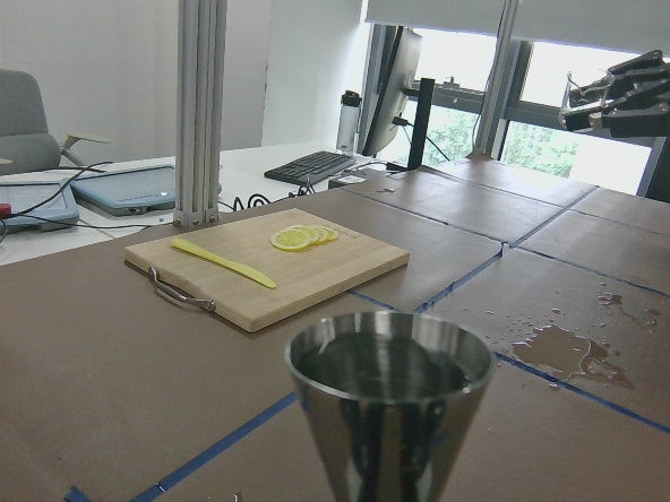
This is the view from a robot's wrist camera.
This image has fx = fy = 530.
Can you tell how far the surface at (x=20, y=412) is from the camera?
Approx. 41.3 centimeters
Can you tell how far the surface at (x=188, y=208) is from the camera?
Approx. 79.0 centimeters
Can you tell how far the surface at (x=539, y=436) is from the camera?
Approx. 46.4 centimeters
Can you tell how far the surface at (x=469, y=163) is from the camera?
Approx. 162.1 centimeters
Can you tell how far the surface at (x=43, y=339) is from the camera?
Approx. 50.4 centimeters
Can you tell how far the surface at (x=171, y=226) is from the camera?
Approx. 78.8 centimeters
